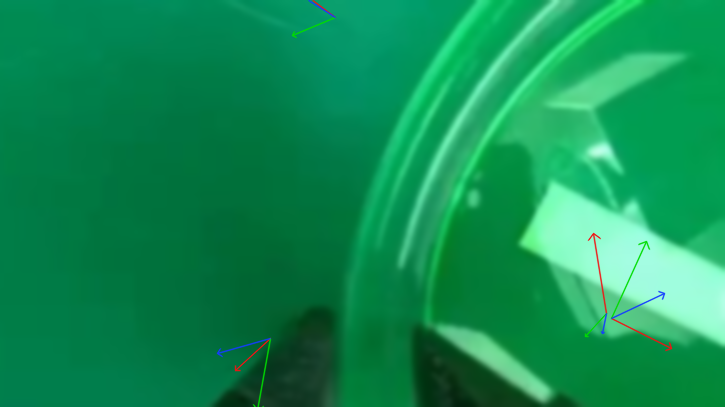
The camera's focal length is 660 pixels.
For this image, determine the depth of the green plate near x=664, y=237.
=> about 12.3 cm
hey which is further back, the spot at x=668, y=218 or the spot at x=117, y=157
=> the spot at x=668, y=218
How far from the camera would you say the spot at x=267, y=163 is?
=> about 10.4 cm
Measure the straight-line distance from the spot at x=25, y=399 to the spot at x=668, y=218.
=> about 11.5 cm
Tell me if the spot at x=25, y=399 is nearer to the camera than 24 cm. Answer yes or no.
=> yes
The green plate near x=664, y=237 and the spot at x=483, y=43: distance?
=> about 4.9 cm
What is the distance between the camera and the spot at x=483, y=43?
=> about 11.0 cm
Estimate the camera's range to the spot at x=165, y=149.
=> about 10.0 cm
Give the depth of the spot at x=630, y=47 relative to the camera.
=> about 11.7 cm
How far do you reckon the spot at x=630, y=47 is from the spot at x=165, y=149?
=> about 7.9 cm
